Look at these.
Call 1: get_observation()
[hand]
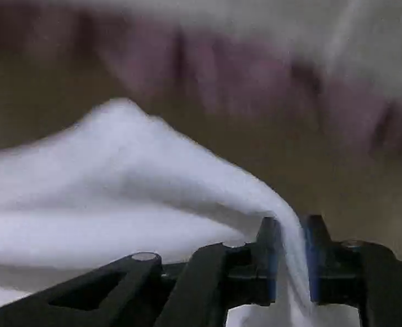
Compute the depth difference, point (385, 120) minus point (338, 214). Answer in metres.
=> -0.067 meters, approximately.
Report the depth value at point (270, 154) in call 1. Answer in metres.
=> Estimated at 0.262 meters.
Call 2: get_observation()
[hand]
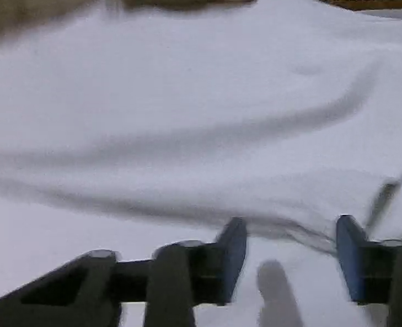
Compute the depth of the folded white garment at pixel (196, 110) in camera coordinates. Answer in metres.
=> Approximately 0.273 meters.
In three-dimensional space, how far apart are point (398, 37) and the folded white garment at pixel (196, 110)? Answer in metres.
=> Estimated: 0.151 meters.
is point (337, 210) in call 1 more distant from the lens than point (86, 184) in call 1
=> Yes
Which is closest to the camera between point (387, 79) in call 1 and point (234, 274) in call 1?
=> That's point (234, 274) in call 1.
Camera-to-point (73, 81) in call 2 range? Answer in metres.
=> Depth: 0.370 meters.
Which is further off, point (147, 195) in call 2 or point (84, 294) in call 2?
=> I'd go with point (147, 195) in call 2.
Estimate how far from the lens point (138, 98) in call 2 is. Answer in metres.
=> The camera is 0.313 meters from point (138, 98) in call 2.
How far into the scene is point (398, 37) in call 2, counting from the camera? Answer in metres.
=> Point (398, 37) in call 2 sits about 0.254 meters away.
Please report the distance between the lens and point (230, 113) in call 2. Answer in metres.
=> Roughly 0.254 meters.
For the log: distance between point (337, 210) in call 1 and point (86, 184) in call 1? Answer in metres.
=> Roughly 0.181 meters in a straight line.
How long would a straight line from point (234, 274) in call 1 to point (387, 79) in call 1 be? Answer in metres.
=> 0.153 meters
